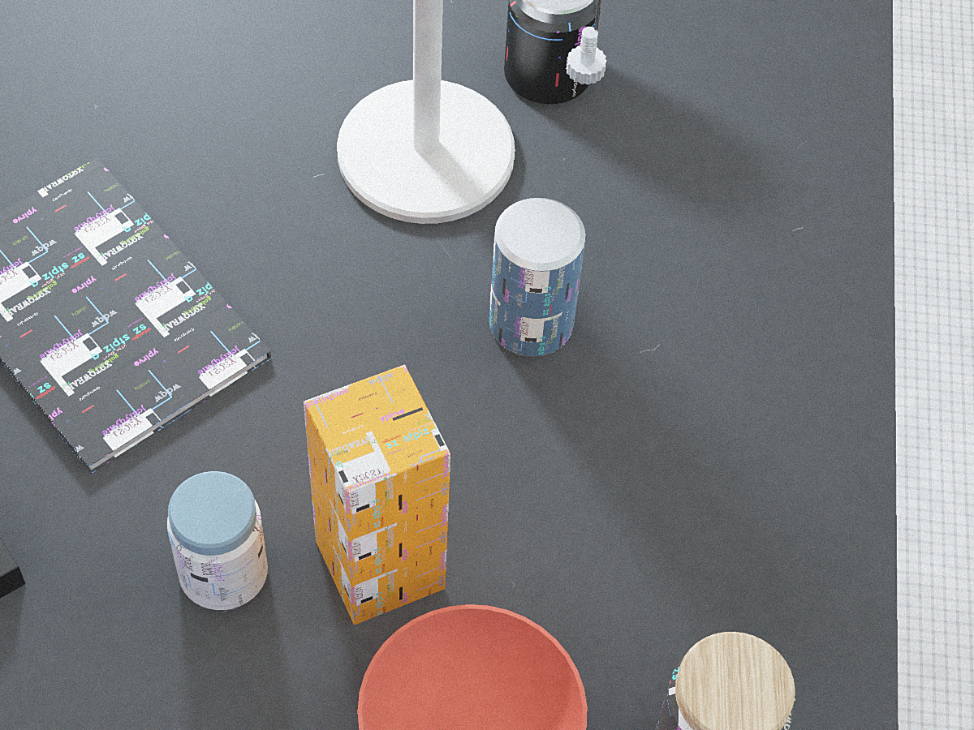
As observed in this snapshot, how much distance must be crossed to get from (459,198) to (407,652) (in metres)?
0.405

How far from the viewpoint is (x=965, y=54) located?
2872 millimetres

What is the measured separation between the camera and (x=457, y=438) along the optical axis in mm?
1387

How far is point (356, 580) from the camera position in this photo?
124.4 cm

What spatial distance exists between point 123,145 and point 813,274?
57.3 centimetres

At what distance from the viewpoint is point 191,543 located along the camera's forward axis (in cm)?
122.4

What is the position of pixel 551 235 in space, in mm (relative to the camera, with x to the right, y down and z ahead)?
(47, -94, 1340)

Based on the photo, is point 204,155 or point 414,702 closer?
point 414,702

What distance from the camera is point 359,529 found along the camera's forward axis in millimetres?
1186

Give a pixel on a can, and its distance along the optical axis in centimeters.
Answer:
(536, 276), 133.4 centimeters

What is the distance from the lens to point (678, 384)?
1420mm

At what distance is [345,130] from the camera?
1525 mm

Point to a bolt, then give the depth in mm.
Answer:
[587, 59], 1350 mm

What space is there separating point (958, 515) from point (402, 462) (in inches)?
57.24

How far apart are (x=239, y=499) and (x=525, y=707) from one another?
0.242 m

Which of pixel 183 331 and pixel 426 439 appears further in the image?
pixel 183 331

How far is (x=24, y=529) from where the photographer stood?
1333 millimetres

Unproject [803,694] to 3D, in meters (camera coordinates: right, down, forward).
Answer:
(0.220, 0.229, 1.287)

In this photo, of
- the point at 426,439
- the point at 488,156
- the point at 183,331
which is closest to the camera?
the point at 426,439
